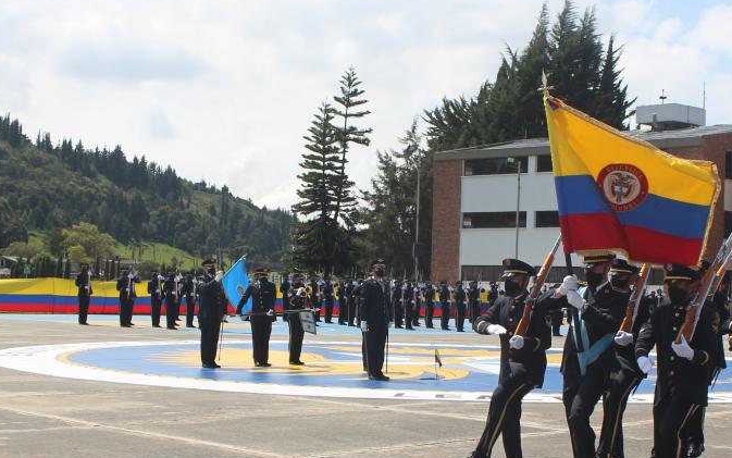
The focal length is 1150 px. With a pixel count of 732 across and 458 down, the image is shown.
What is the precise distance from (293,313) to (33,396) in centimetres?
678

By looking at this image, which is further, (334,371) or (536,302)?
(334,371)

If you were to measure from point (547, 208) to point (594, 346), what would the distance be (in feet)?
185

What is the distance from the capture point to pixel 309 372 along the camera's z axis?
1985 cm

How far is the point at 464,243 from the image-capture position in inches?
2720

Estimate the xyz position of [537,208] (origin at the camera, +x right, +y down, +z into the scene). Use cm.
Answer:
(985, -118, 6559)

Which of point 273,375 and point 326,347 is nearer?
point 273,375

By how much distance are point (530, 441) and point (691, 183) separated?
319cm

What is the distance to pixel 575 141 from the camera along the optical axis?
12.1 metres

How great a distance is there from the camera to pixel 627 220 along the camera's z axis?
11755 millimetres

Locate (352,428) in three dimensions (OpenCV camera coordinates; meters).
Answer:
(-0.14, 2.20, 12.65)

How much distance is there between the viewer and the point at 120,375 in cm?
1833

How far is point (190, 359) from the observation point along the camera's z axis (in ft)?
72.6

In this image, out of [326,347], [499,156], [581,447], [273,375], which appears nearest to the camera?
[581,447]

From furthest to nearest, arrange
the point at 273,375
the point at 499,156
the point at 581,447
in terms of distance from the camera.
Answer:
the point at 499,156 > the point at 273,375 > the point at 581,447

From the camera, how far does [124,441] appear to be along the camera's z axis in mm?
11293

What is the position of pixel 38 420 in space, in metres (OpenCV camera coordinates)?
(-3.58, 2.10, 12.66)

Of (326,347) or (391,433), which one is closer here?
(391,433)

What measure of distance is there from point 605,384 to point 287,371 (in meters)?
11.4

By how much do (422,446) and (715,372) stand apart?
2964 mm

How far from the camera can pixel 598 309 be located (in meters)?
8.99

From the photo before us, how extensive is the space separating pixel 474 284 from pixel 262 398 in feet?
105

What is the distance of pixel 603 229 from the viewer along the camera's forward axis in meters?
11.7
